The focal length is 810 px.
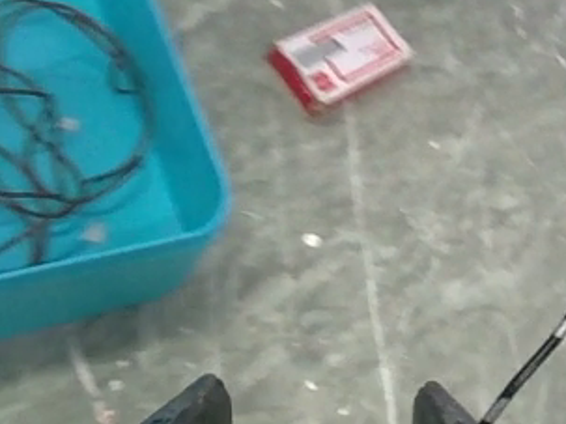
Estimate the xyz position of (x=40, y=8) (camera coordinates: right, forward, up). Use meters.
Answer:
(-0.103, 0.367, 0.086)

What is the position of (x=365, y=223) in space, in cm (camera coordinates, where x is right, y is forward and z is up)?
(4.0, 38.7, -0.6)

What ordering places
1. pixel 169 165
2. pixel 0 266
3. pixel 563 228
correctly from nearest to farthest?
pixel 0 266 → pixel 169 165 → pixel 563 228

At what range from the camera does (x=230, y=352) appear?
333mm

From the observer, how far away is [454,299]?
1.268 feet

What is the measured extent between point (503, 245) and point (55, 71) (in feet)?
0.76

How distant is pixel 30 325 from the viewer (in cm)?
29.9

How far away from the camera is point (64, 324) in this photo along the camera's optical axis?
31.3 centimetres

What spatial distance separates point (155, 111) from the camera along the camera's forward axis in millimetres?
341

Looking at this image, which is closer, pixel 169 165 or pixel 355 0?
pixel 169 165

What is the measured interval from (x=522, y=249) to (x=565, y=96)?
0.390 ft

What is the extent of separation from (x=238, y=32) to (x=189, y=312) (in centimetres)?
14.8

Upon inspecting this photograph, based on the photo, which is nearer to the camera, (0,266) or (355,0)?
(0,266)

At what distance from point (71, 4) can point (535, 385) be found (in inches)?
10.94

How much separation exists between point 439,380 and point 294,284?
81 mm

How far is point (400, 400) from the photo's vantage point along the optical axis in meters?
0.35

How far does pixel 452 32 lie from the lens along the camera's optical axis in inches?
18.41

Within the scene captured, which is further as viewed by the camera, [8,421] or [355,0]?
[355,0]

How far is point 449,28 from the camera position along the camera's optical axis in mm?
468

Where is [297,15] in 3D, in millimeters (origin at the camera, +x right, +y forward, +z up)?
(9, 427, 99)

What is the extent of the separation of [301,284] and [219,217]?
81 mm

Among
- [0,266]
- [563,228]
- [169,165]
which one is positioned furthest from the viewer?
[563,228]

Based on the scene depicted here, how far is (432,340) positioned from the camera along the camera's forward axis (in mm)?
372
